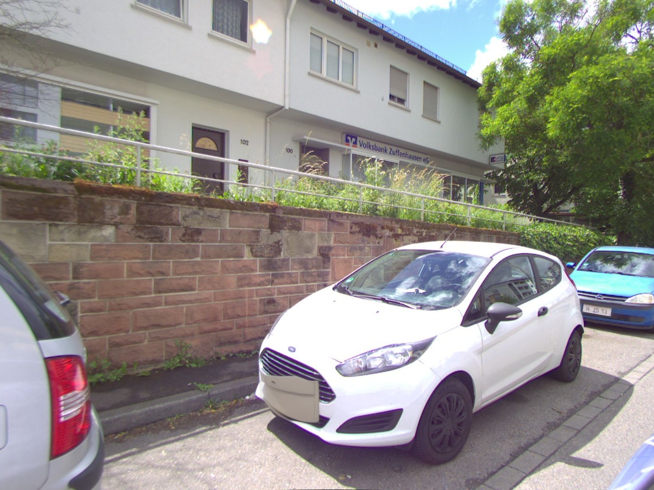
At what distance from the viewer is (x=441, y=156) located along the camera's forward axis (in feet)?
57.7

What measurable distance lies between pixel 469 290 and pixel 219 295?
3.12 metres

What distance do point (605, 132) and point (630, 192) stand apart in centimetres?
540

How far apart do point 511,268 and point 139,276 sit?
357 cm

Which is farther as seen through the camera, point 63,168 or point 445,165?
point 445,165

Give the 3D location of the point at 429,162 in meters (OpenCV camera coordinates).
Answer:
(4.26, -3.31, 16.75)

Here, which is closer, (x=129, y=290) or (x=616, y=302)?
(x=129, y=290)

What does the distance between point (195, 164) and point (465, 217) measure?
266 inches

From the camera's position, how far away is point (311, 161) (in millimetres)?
13049

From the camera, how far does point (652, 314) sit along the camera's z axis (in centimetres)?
667

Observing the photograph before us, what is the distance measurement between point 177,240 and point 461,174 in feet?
52.6

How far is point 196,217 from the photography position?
4115 millimetres

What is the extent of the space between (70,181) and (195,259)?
1.27 m

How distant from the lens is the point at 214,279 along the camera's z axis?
4.28 m

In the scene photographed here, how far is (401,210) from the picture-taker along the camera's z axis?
711cm

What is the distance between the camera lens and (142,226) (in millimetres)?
3788

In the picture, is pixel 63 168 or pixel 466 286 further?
pixel 466 286

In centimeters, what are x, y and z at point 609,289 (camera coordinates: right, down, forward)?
(491, 75, 701)

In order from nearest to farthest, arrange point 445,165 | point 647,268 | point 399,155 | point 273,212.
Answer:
1. point 273,212
2. point 647,268
3. point 399,155
4. point 445,165

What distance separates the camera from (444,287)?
4684 mm

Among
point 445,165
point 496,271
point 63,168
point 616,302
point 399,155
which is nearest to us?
point 63,168

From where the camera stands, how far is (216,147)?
1085 cm

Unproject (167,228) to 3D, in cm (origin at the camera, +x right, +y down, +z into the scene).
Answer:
(-155, -15, 395)
